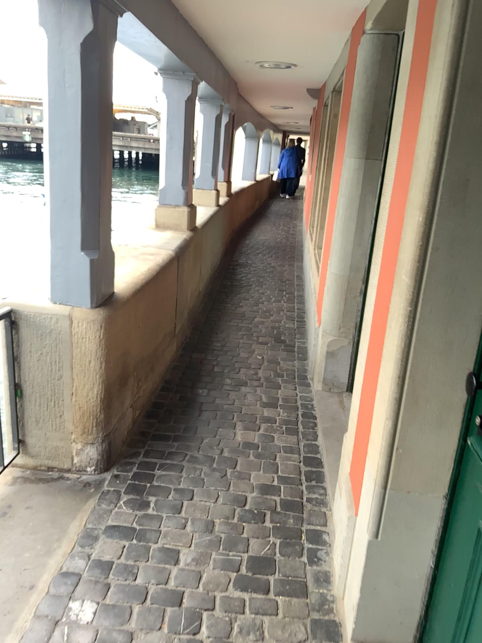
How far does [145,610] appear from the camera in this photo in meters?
1.67

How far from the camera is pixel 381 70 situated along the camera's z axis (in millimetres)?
2633

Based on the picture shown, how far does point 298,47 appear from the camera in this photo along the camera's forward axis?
4.09 metres

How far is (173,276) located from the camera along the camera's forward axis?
3383 mm

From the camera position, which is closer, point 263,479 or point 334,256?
point 263,479

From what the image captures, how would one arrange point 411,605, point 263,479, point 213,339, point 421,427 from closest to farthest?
point 421,427
point 411,605
point 263,479
point 213,339

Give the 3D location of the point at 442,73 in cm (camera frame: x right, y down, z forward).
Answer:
(46, -54, 121)

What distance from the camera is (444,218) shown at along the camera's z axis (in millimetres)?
1211

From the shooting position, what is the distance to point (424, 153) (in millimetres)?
1287

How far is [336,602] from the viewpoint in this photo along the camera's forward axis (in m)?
1.75

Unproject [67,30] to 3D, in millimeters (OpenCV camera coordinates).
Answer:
(-587, -969, 1832)

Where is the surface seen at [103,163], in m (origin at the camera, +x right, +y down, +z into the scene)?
(-0.52, -0.57, 2.02)

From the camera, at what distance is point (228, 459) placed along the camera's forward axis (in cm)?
251

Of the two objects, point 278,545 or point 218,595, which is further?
point 278,545

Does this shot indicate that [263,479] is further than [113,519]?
Yes

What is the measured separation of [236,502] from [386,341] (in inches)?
45.0

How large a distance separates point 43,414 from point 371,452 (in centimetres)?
140

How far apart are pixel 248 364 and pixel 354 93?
1.78 m

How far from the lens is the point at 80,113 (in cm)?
192

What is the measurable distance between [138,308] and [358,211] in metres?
1.29

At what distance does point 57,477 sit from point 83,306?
0.76 m

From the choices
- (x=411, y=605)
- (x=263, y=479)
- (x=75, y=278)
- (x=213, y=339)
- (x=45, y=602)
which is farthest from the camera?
(x=213, y=339)

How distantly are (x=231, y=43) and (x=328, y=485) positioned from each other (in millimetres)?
3362
